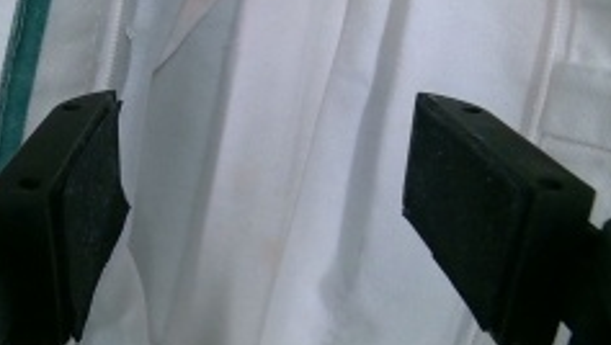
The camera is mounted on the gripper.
closest between the white fabric at (290,122) and the spot at pixel (444,186) ... The spot at pixel (444,186)
the spot at pixel (591,287) camera range ... 7.8 centimetres
3D dist the spot at pixel (135,111) to the white fabric at (290,122) ... 6.7 centimetres
the spot at pixel (601,14) depth estimate ... 17.7 centimetres
the spot at pixel (369,16) or the spot at pixel (135,111) farther away ... The spot at pixel (369,16)
greater camera distance (the spot at pixel (42,45), the spot at pixel (426,150)) ... The spot at pixel (42,45)
